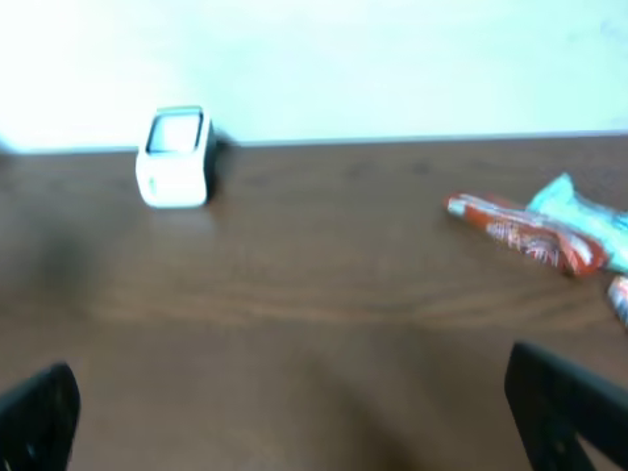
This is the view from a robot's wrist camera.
Work out whether the red wrapper at x=527, y=233 or the spot at pixel x=518, y=119 is the more distant one. Reply in plain English.
Of the two, the red wrapper at x=527, y=233 and the spot at pixel x=518, y=119, the farther is the spot at pixel x=518, y=119.
distance camera the scanner at x=175, y=157
Answer in cm. Reply in plain English.
Seen from the camera, the scanner at x=175, y=157 lies at a depth of 50.7 centimeters.
How far off is the spot at pixel x=220, y=36 from whoever took this picture (cm)? Reply in plain English.
The spot at pixel x=220, y=36 has a depth from the camera of 55.7 centimeters.
Along the viewing direction, how far away is the spot at pixel x=312, y=219 (cm)? Reply in plain English.
The spot at pixel x=312, y=219 lies at roughly 51.4 centimeters from the camera.
Need depth of the spot at pixel x=419, y=216 from the camera. Answer in cm. Reply in plain English.
The distance between the lens and the spot at pixel x=419, y=216 is 51.0 centimeters.
How much extra distance from the camera does the spot at pixel x=174, y=55 have compared with the spot at pixel x=111, y=416 (cm)? Reply in plain English.
Subtracting the depth of the spot at pixel x=111, y=416 from that of the spot at pixel x=174, y=55 gives 24.6 centimeters.
Please verify whether the lens is less than 20 centimeters from the spot at pixel x=182, y=182.
No.
If you measured straight from the red wrapper at x=527, y=233 to the scanner at x=175, y=157 with a ruler, what would you get (cm)? Reply in plain English.
In the real scene, the red wrapper at x=527, y=233 and the scanner at x=175, y=157 are separated by 39.7 centimeters, point to point.
